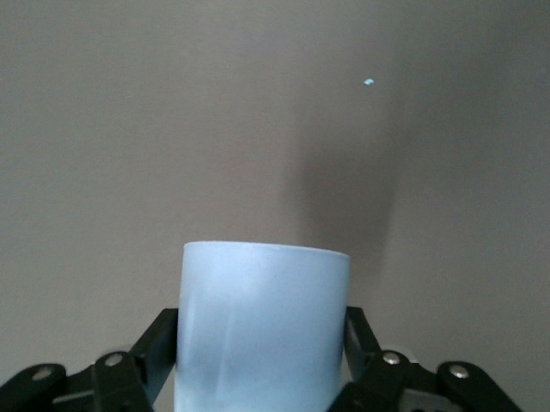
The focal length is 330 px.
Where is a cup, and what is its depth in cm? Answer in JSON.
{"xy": [262, 305], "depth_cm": 12.3}
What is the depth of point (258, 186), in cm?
29.2
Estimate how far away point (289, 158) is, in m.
0.290
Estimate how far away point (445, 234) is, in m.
0.289
